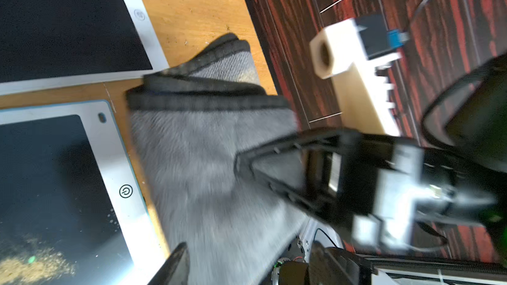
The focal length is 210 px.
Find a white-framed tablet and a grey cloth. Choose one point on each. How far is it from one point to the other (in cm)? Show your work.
White-framed tablet: pixel (49, 24), depth ≈ 19.4 cm
Grey cloth: pixel (202, 114), depth ≈ 13.8 cm
Gap across the image ≈ 17.8 cm
Depth gap = 19.4 - 13.8 = 5.6 cm
Distance = sqrt(gap across the image^2 + depth gap^2) = sqrt(17.8^2 + 5.6^2) = 18.7 cm
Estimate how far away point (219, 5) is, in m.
0.424
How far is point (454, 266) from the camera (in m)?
0.493
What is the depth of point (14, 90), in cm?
16.8
